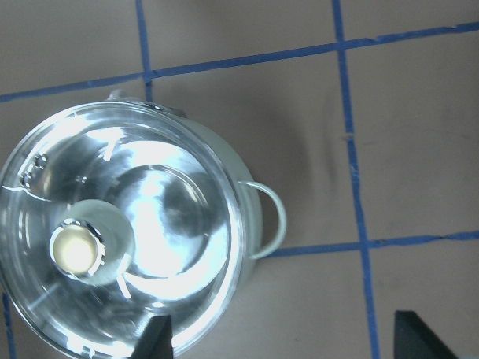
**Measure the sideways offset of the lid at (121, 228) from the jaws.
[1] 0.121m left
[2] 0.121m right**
1

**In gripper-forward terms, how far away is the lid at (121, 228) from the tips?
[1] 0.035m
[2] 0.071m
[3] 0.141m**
3

